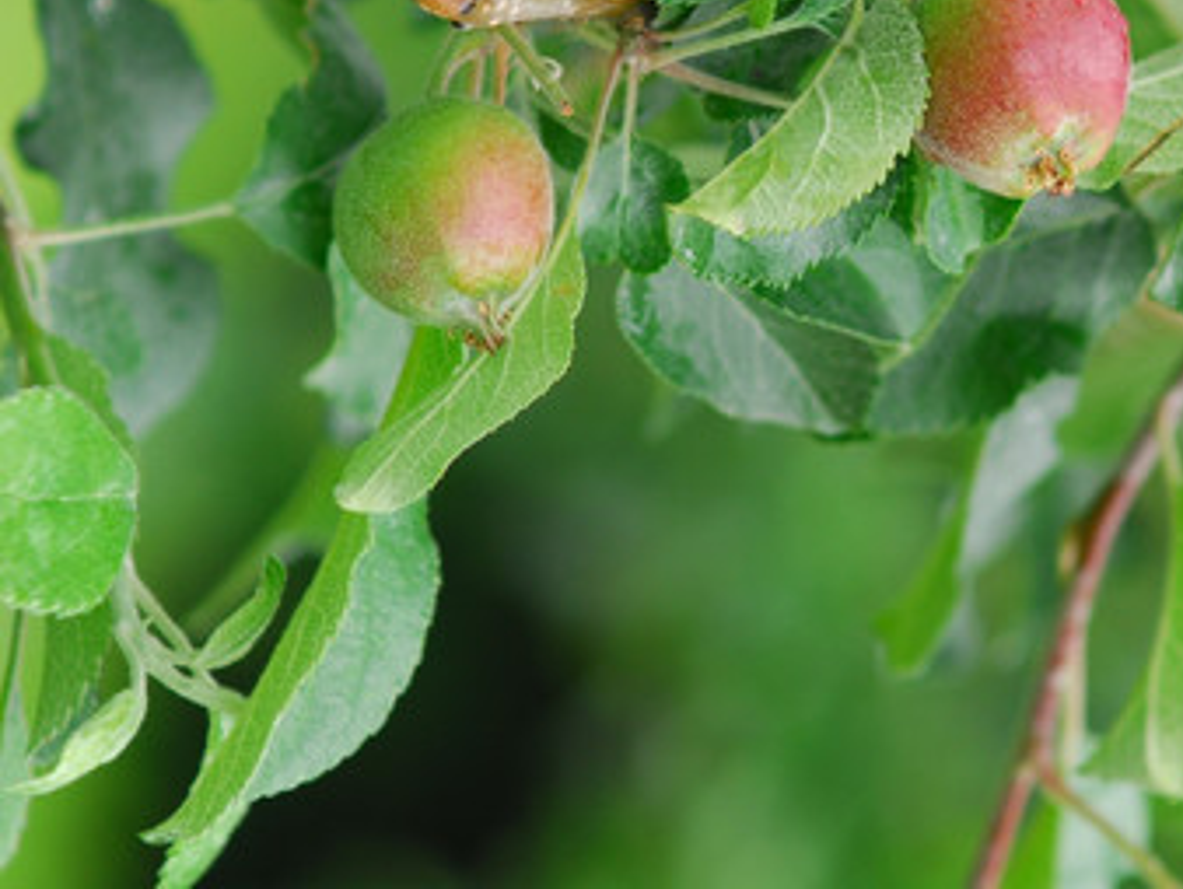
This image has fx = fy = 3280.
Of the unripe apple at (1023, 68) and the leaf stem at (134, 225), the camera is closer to the unripe apple.
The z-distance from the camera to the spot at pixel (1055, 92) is 489 mm.
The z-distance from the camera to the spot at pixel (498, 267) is 501 mm.
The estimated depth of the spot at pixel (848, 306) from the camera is 554 mm.
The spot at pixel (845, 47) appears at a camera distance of 503 mm.
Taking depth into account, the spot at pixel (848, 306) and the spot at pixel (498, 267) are 75 mm apart.
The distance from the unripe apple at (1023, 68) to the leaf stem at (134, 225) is 198 mm.
